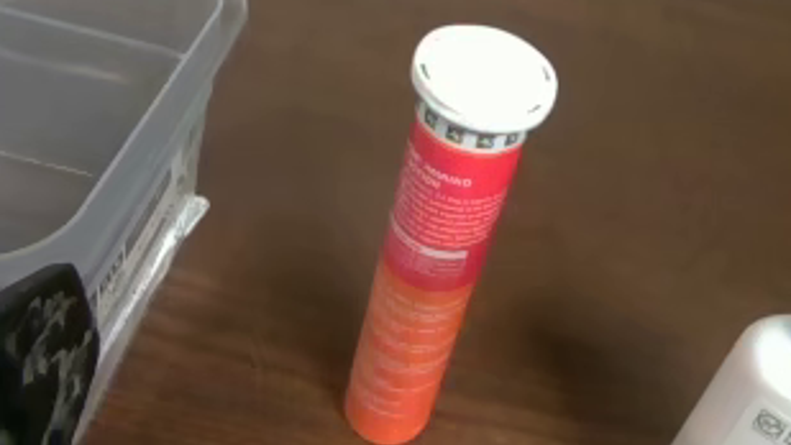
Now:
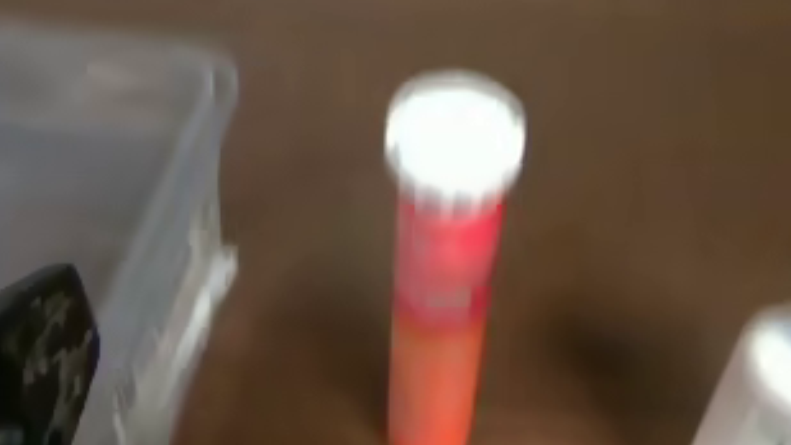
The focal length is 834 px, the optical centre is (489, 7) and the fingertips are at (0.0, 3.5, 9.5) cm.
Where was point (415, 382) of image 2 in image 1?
[391, 341]
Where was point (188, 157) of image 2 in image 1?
[185, 77]
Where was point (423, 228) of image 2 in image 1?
[437, 164]
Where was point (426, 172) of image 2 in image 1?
[452, 102]
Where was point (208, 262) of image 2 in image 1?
[182, 195]
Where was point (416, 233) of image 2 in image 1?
[426, 169]
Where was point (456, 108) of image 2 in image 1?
[492, 46]
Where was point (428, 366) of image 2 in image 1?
[409, 323]
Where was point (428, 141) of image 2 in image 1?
[460, 72]
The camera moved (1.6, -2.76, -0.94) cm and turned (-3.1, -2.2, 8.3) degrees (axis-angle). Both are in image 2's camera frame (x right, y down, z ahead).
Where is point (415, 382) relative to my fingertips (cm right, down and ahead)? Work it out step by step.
Match in image 1: (391, 341)
Lens distortion: small
With the camera's turn undone = (391, 341) rotated by (3.1, 2.2, -8.3) degrees = (470, 297)
Parallax in y = 297 - 382 = -85 px
Pixels from centre = 297 - 7 = 290 px
Depth = (focal length · move down - pixels from centre · move ahead) / parallax = (834 · (-2.76) - 290 · (-0.94)) / (-85) = (-2301.84 - (-272.6)) / (-85) = -2029.24 / (-85) = 23.9 cm
Right of the camera = (x - centre x) · depth / focal length = (415 - 489) · 23.9 / 834 = -2.1 cm
Down from the camera = (y - centre y) · depth / focal length = (382 - 7) · 23.9 / 834 = 10.7 cm
From the fingertips = (right, down, depth) - fingertips = (-2.1, 10.7, 23.9) - (0.0, 3.5, 9.5) = (-2.1, 7.2, 14.4) cm
Between the fingers? no
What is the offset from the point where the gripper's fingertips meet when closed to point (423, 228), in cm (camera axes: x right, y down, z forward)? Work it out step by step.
Match in image 1: (437, 164)
Lens distortion: small
With the camera's turn undone = (437, 164) rotated by (3.1, 2.2, -8.3) degrees = (489, 121)
Parallax in y = 121 - 228 = -107 px
Pixels from centre = 121 - 7 = 114 px
Depth = (focal length · move down - pixels from centre · move ahead) / parallax = (834 · (-2.76) - 114 · (-0.94)) / (-107) = (-2301.84 - (-107.16)) / (-107) = -2194.68 / (-107) = 20.5 cm
Right of the camera = (x - centre x) · depth / focal length = (423 - 489) · 20.5 / 834 = -1.6 cm
Down from the camera = (y - centre y) · depth / focal length = (228 - 7) · 20.5 / 834 = 5.4 cm
From the fingertips = (right, down, depth) - fingertips = (-1.6, 5.4, 20.5) - (0.0, 3.5, 9.5) = (-1.6, 1.9, 11.0) cm
Between the fingers? no
